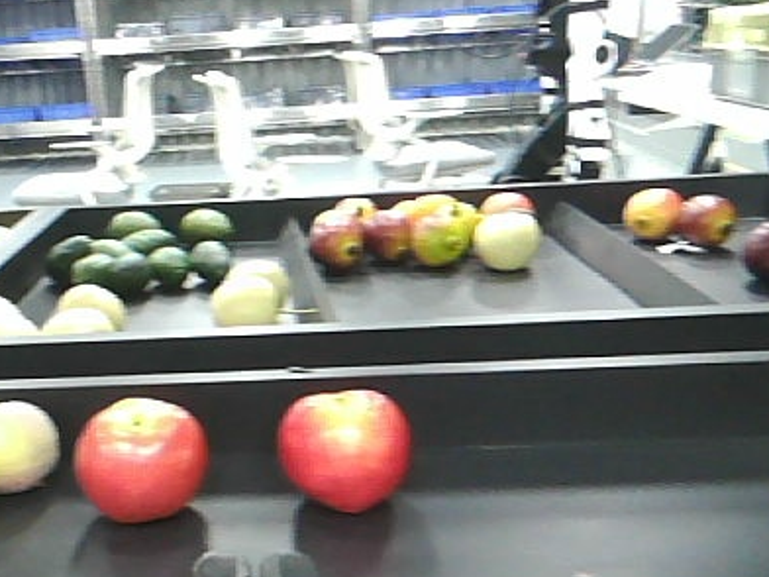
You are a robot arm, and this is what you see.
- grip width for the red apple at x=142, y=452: 3.8 inches
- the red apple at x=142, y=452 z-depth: 27.7 inches
